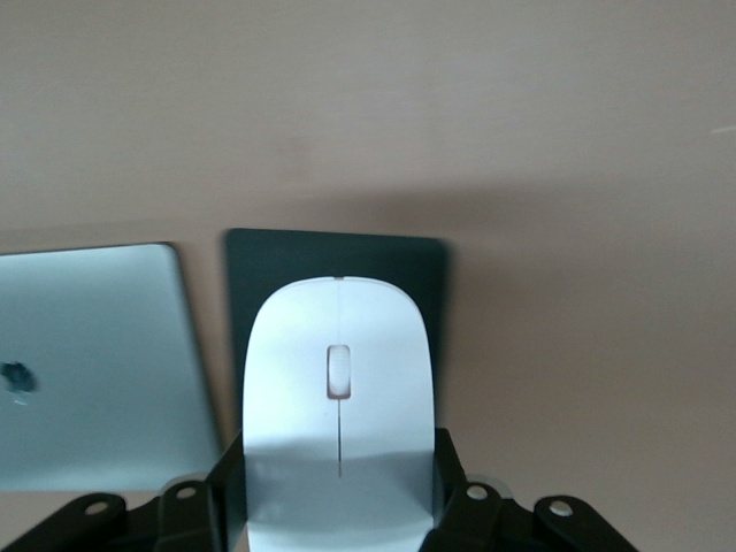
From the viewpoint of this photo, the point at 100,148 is 303 mm away.
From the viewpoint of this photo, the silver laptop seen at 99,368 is 346 mm away.
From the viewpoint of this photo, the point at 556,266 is 293 mm away.
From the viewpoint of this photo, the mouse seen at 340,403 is 136 mm away.
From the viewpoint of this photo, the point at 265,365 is 139 mm away.
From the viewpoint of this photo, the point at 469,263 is 299 mm away.
